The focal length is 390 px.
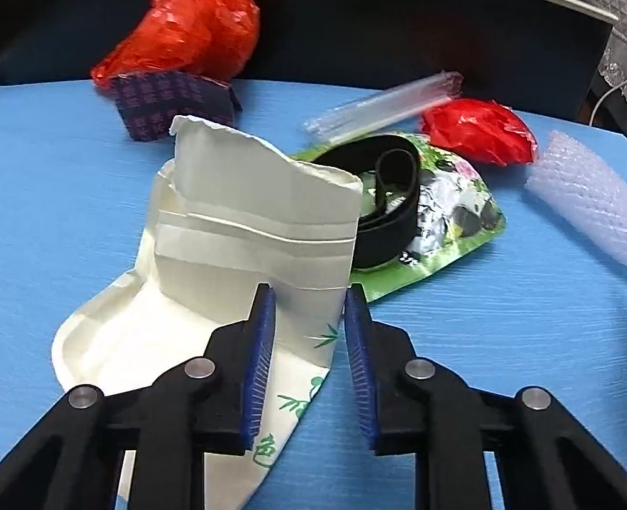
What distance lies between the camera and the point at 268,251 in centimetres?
12.1

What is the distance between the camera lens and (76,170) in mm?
202

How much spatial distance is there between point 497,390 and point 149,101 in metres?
0.23

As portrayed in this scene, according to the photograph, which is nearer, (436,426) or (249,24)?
(436,426)

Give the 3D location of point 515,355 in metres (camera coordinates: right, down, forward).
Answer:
(0.085, 0.046, 0.146)

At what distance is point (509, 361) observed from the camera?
14.5 centimetres

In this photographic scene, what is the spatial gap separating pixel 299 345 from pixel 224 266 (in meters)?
0.04

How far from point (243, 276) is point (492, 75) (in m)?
0.23

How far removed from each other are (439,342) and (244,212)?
3.70 inches

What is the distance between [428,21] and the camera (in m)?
0.21

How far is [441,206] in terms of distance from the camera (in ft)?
0.56

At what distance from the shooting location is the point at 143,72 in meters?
0.18

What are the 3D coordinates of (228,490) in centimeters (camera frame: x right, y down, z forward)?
(-2.8, 8.1, 11.1)

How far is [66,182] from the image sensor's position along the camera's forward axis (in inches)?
7.71

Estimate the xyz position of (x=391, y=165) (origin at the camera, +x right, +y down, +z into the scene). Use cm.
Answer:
(3.3, -3.7, 15.7)

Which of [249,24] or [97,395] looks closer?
[97,395]

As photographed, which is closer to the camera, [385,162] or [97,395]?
[97,395]

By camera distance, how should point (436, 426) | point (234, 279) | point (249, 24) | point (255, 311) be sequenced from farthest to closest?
point (249, 24)
point (234, 279)
point (255, 311)
point (436, 426)

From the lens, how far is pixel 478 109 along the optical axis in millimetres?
188

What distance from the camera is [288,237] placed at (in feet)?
0.38

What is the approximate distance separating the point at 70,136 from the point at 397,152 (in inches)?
8.54

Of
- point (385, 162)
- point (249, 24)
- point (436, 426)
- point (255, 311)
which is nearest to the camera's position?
point (436, 426)

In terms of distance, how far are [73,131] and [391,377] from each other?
0.847 ft
